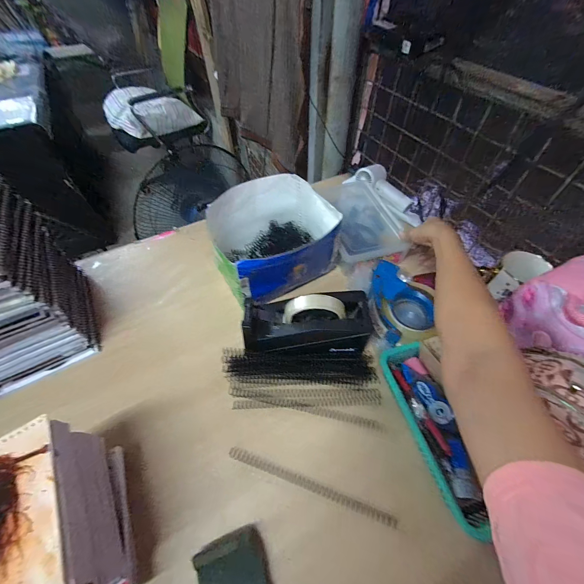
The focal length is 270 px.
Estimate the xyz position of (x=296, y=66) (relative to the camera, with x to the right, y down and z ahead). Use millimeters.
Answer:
(12, -608, 726)

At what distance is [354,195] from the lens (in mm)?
690

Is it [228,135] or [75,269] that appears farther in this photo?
[228,135]

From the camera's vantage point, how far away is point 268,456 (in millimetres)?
381

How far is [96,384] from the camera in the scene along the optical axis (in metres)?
0.46

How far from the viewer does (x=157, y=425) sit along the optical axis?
402 millimetres

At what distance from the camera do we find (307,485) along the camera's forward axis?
1.196ft

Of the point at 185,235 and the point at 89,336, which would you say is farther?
the point at 185,235

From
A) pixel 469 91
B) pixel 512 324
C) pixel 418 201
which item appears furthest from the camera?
pixel 418 201

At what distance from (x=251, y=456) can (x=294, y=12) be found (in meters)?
0.97

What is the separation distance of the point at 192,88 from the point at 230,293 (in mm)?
2040

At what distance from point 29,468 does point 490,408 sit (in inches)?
16.41

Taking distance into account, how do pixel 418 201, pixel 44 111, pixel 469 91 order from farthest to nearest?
pixel 44 111 > pixel 418 201 > pixel 469 91

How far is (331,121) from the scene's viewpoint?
2.345 feet

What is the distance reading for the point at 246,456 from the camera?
37.6cm

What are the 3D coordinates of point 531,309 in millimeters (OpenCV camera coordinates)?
(323, 24, 363)

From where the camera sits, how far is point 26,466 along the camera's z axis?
251 millimetres

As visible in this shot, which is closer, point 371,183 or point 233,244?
point 233,244

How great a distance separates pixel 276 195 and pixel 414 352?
1.337ft

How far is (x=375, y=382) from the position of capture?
42.7cm

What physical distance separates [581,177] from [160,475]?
0.74 m

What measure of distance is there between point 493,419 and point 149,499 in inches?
16.53

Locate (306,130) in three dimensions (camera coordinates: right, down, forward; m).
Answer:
(0.044, -0.491, 0.818)
